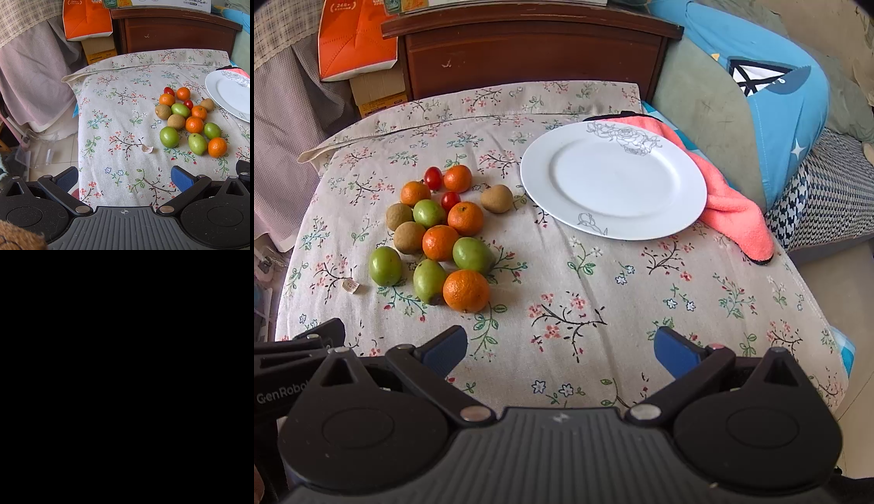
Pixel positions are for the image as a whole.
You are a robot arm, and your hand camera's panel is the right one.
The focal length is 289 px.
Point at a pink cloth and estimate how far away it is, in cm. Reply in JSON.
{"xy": [734, 217], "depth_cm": 26.9}
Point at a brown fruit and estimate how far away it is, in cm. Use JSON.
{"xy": [496, 199], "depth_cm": 24.7}
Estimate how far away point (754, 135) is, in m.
0.30
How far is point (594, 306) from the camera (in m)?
0.22
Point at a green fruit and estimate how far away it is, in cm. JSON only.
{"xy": [428, 281], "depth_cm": 19.2}
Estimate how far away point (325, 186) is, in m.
0.28
